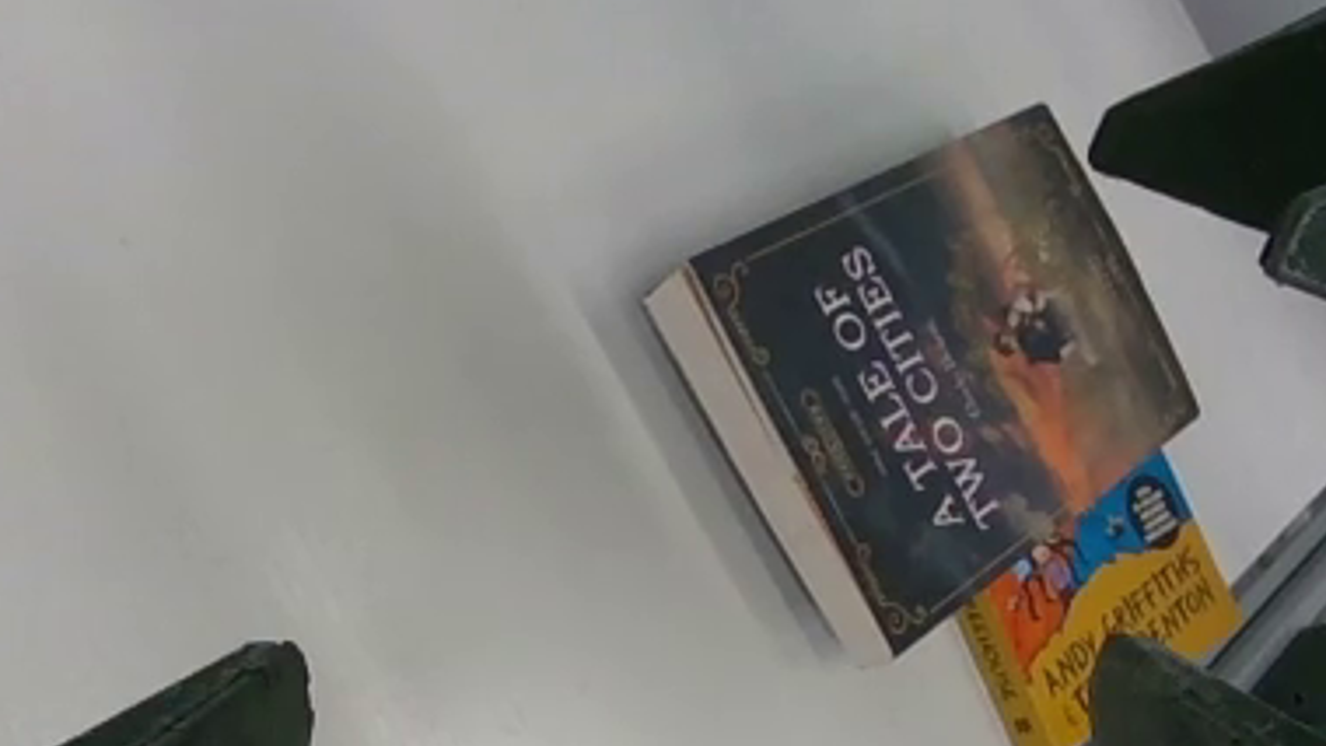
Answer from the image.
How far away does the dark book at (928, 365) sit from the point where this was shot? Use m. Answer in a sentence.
Measured from the camera, the dark book at (928, 365) is 0.487 meters away.

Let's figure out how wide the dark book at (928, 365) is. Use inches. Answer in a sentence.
The dark book at (928, 365) is approximately 5.6 inches in width.

